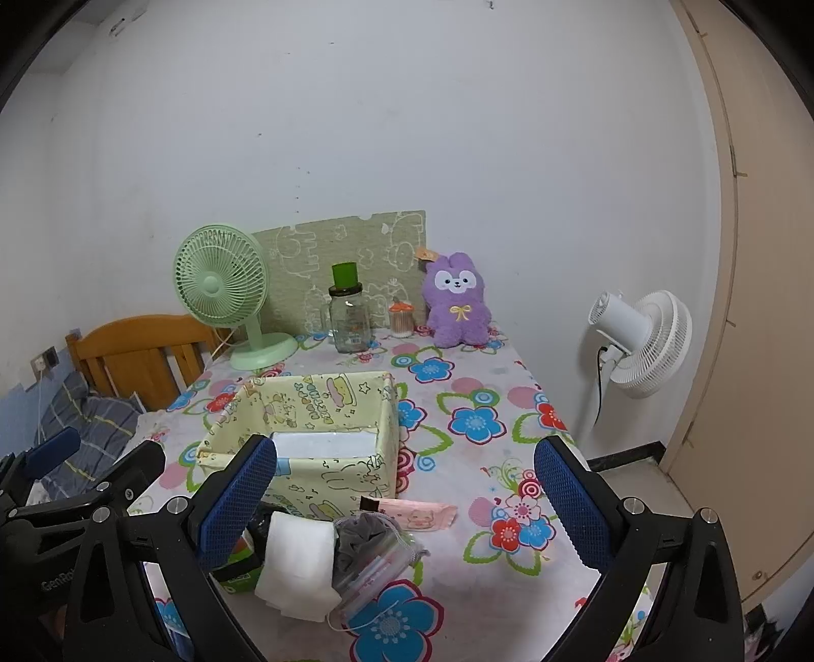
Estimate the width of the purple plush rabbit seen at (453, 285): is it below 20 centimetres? Yes
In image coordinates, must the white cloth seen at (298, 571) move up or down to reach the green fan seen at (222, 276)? up
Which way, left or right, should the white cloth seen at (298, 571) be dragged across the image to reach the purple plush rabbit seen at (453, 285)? right
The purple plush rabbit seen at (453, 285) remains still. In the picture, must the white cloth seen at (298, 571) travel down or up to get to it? up
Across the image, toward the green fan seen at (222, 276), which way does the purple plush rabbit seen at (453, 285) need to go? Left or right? left
